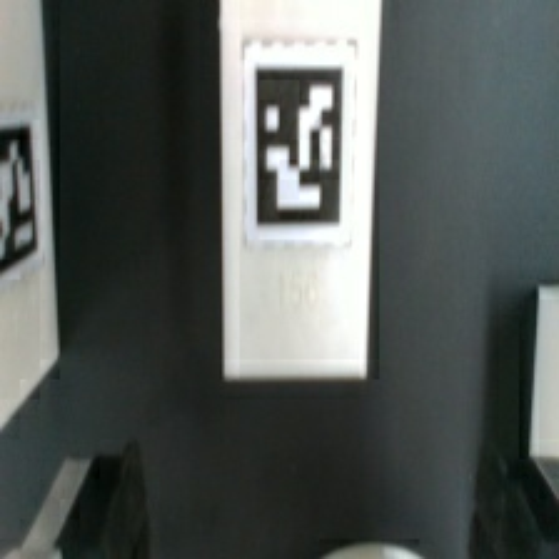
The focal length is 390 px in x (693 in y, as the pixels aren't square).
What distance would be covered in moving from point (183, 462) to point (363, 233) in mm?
80

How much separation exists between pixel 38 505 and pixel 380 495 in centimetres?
11.8

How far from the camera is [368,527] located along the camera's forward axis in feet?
0.47

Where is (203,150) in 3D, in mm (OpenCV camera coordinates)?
(-25, -22, 123)

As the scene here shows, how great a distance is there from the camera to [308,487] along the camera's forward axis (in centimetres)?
13.9

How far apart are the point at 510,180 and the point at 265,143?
8.8 centimetres

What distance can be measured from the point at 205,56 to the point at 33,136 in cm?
5.0

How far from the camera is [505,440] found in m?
0.14

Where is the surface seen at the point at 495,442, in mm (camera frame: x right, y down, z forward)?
(76, 34, 141)

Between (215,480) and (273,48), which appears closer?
(273,48)

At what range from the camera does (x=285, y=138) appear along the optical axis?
0.297 feet

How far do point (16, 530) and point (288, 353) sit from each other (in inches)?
4.24

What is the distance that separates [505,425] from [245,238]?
106 millimetres

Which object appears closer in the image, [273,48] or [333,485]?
[273,48]

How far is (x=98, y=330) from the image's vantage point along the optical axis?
0.419ft

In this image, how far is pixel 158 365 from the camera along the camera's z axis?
131mm

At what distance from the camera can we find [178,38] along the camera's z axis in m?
0.12

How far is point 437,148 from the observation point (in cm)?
12.7

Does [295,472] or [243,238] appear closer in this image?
[243,238]

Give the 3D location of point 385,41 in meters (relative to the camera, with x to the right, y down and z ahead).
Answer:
(0.031, -0.041, 0.122)

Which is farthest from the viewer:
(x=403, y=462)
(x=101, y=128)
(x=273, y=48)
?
(x=403, y=462)

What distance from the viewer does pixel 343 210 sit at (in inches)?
3.66

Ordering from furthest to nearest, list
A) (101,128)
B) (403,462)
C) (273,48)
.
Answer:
(403,462), (101,128), (273,48)
